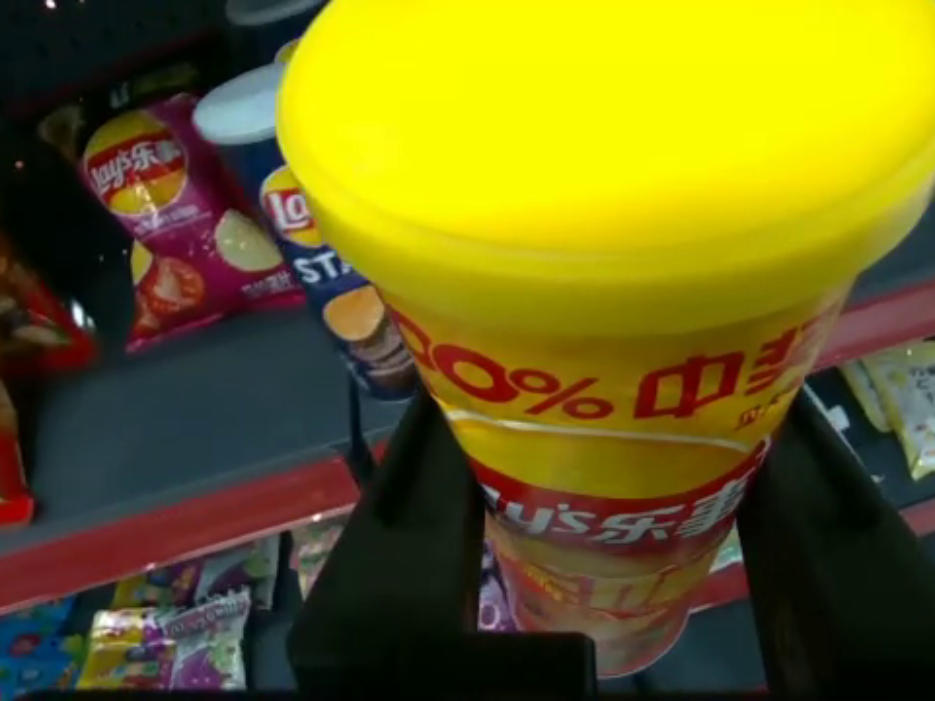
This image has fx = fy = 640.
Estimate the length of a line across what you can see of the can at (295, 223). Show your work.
Physical span ≈ 20.1 cm
Endpoints: (232, 81), (371, 394)
Apparent span = sqrt((371 - 232)^2 + (394 - 81)^2) = 342 px
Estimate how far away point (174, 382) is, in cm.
48.9
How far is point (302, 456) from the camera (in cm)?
41.3
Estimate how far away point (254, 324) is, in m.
0.52
